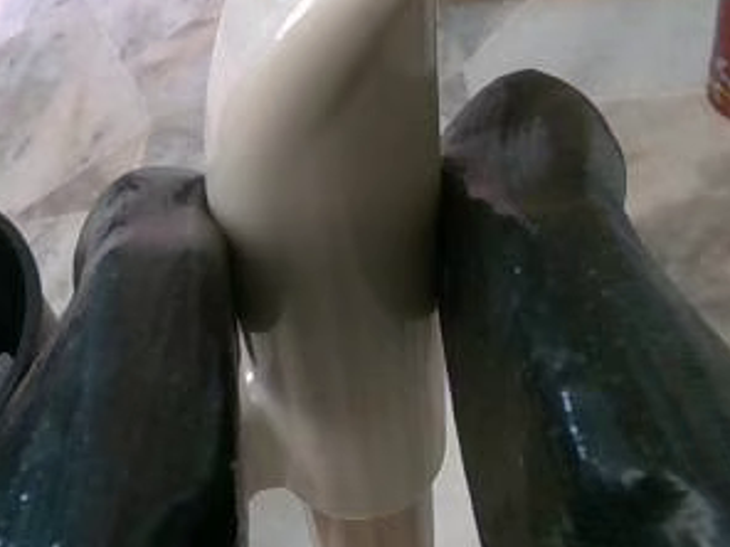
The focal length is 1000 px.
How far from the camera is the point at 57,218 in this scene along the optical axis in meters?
1.080

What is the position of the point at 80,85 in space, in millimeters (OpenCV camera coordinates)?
(-353, -233, 1203)

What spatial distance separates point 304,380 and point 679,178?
35.98 inches

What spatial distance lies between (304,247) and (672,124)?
97.3cm

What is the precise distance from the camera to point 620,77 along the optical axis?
104.3cm

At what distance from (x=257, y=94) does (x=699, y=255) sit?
35.11 inches

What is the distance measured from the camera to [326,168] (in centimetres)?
7.8

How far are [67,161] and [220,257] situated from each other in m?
1.108

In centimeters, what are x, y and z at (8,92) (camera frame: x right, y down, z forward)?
(-45.2, -22.9, 122.3)

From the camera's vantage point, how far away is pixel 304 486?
125mm

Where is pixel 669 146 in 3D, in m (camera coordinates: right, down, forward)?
(0.285, -0.121, 0.985)

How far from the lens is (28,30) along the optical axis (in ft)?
4.233

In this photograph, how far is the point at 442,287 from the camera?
0.310 feet

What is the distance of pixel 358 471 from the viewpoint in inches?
4.68

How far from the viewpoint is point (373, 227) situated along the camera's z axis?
8.5 centimetres

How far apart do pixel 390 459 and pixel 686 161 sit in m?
0.913

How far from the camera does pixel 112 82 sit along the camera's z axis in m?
1.195
